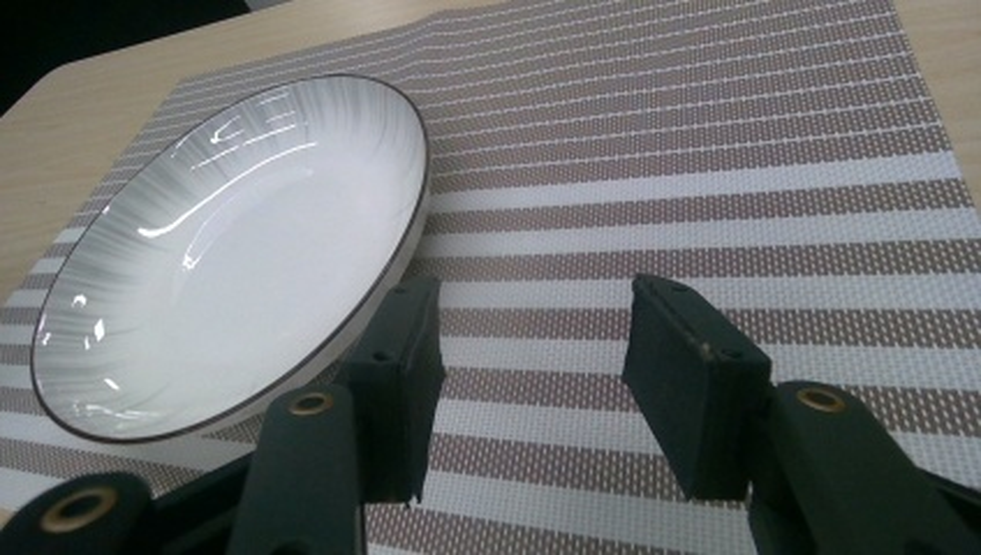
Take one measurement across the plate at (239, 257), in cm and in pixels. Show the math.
Real size ≈ 17.3 cm
Edge pixels: (45, 408), (422, 125)
Size in the image = √((422 - 45)² + (408 - 125)²) = 471 px
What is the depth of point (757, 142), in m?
0.19
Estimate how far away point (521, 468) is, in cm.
14.8
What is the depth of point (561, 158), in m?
0.21
